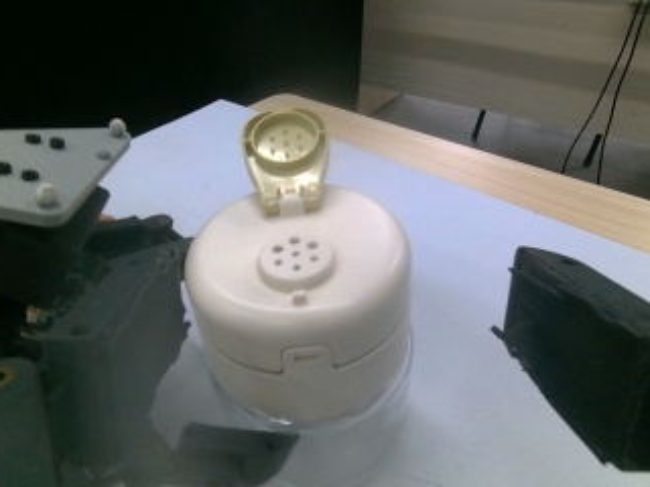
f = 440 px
What's the range from the camera to the spot at 551,378?
8.7cm

What's the range from the camera to the spot at 388,106?
210.0cm

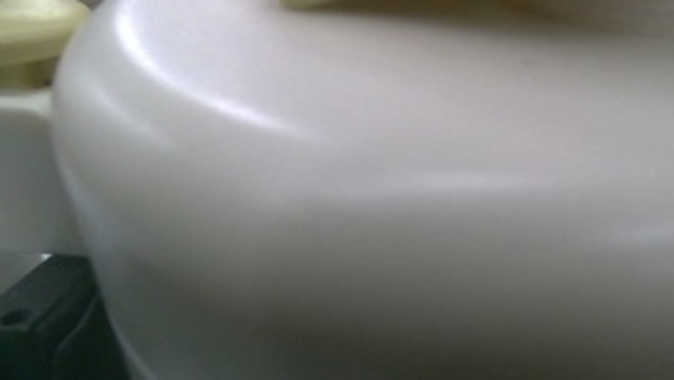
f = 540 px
What's the range from the camera to the spot at 297,95?
4.3cm

What's the range from the camera to the spot at 534,102?
4.1cm

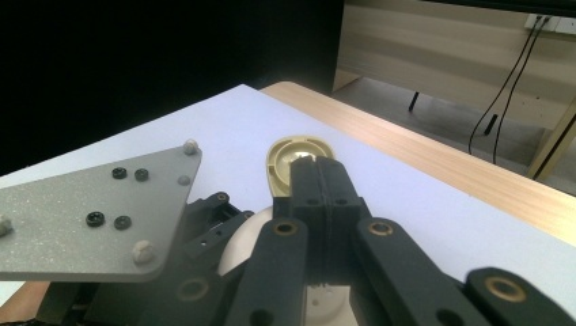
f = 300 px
What's the range from the camera to the spot at 381,234?
6.9cm

What's the range from the camera to the spot at 420,158?
39.0cm

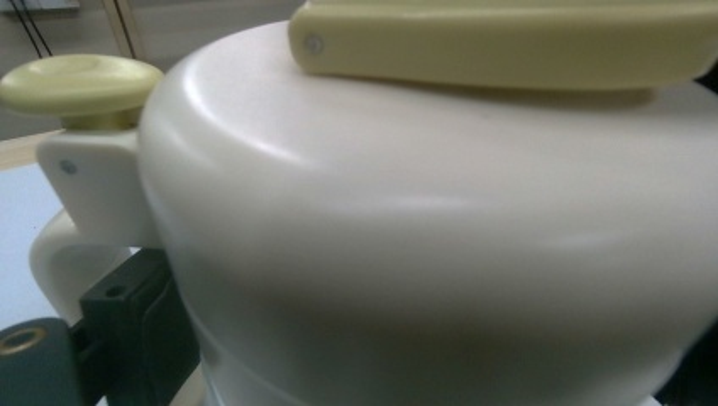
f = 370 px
What's the range from the camera to the spot at 190,44?
126.4cm

What's the range from the camera to the spot at 195,48?
127.8cm

